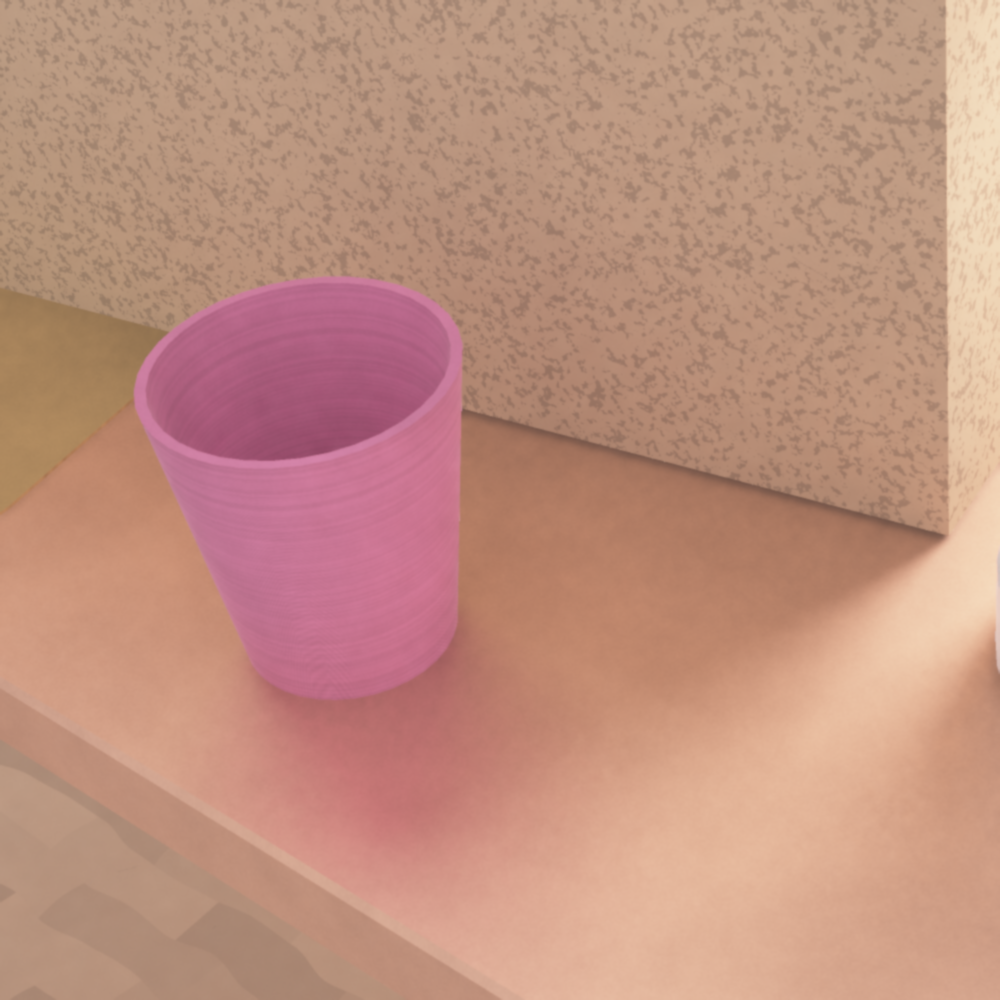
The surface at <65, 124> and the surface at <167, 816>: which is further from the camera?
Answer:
The surface at <65, 124>
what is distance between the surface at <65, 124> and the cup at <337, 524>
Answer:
22.8 centimeters
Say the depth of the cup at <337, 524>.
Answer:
59.0 centimeters
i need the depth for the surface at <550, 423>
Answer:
71.8 centimeters
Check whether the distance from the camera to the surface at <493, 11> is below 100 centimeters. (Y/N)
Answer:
Y
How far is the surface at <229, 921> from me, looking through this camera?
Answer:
149.0 centimeters
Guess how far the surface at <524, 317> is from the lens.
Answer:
69.7 centimeters
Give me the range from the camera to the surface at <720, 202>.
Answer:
63.3 centimeters
